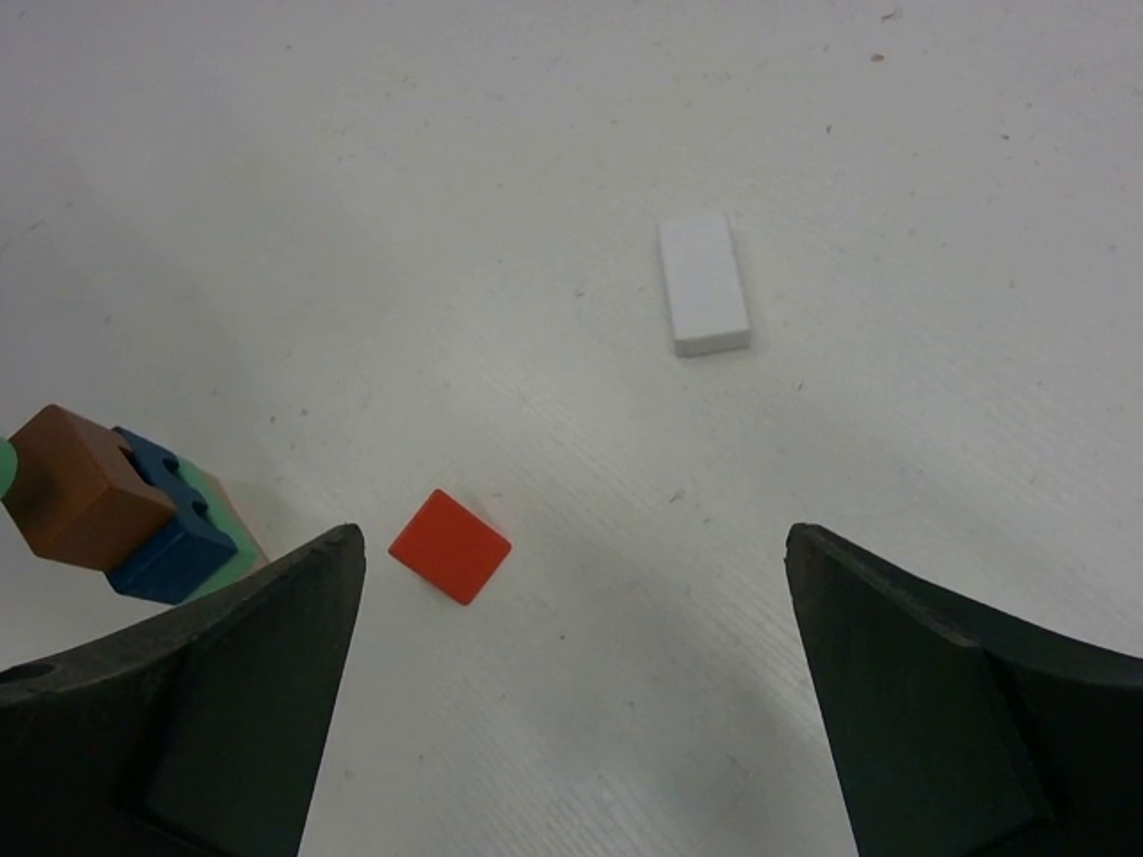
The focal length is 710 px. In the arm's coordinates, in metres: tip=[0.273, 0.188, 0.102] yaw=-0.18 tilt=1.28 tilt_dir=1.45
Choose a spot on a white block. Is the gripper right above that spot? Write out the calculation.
White block: pixel (704, 286)
Where the gripper would land: (638, 610)
Offset right in the picture ≈ 0.032 m
Offset up in the picture ≈ 0.128 m
Picture right, in the arm's axes = (cos(yaw), sin(yaw)) = (cos(-0.18), sin(-0.18)) = (0.984, -0.179)
Picture up, in the arm's axes = (-sin(yaw), cos(yaw)) = (0.179, 0.984)
Move = offset right × picture right + offset up × picture up = 0.032 × (0.984, -0.179) + 0.128 × (0.179, 0.984) = (0.054, 0.120) m
New position = tip + move = (0.273, 0.188) + (0.054, 0.120) = (0.327, 0.308) m
Length of the move = √(0.054² + 0.120²) = 0.132 m
Lined up (within 0.02 m)? 0.132 ≥ 0.02, so no
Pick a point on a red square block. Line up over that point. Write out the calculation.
Red square block: pixel (447, 543)
Where the gripper would land: (638, 610)
Offset right in the picture ≈ -0.068 m
Offset up in the picture ≈ 0.024 m
Picture right, in the arm's axes = (cos(yaw), sin(yaw)) = (cos(-0.18), sin(-0.18)) = (0.984, -0.179)
Picture up, in the arm's axes = (-sin(yaw), cos(yaw)) = (0.179, 0.984)
Move = offset right × picture right + offset up × picture up = -0.068 × (0.984, -0.179) + 0.024 × (0.179, 0.984) = (-0.063, 0.036) m
New position = tip + move = (0.273, 0.188) + (-0.063, 0.036) = (0.210, 0.224) m
Length of the move = √((-0.063)² + 0.036²) = 0.073 m
Lined up to begin with (within 0.02 m)? 0.073 ≥ 0.02, so no
